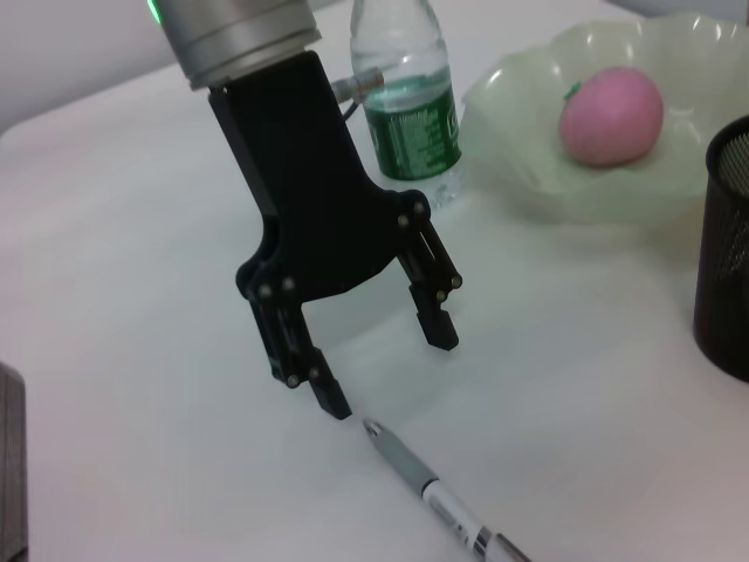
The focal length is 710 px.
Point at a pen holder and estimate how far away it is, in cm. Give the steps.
Pixel: (725, 269)
Endpoints: (720, 130), (720, 369)
Span in the image = 369 - 130 = 239 px
True span ≈ 11.2 cm
Distance = focal length * true span / span in the image = 710 * 11.2 / 239 = 33.3 cm
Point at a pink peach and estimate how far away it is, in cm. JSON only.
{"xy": [610, 114], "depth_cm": 44.8}
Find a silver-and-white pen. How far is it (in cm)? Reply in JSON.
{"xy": [437, 495], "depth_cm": 31.1}
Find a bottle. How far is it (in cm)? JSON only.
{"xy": [404, 94], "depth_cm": 43.4}
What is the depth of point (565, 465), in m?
0.323
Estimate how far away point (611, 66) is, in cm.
52.2
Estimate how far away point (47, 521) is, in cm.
36.3
